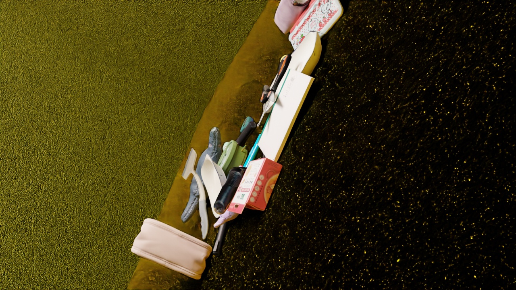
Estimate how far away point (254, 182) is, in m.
0.78
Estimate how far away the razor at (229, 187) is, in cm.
89.7
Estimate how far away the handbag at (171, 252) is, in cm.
100.9
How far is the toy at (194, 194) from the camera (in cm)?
127.2
